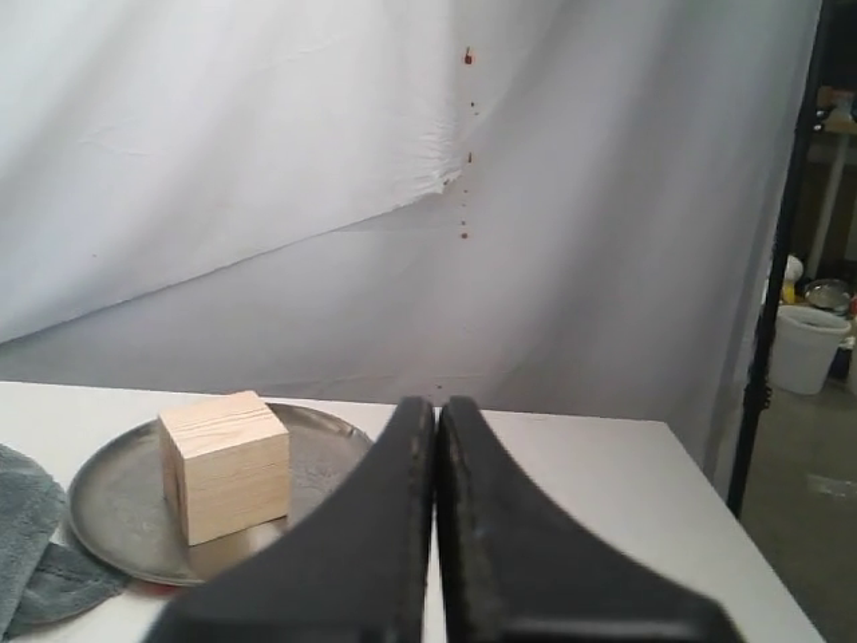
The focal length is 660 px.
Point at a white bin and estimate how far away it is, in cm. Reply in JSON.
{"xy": [813, 346], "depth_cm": 274.1}
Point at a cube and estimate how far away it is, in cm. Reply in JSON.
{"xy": [224, 464], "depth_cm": 50.7}
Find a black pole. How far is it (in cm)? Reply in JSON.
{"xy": [775, 268], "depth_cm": 99.6}
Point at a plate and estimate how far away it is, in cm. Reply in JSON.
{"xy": [114, 503], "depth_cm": 54.9}
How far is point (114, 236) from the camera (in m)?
0.958
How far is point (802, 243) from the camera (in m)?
3.522
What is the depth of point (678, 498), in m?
0.627
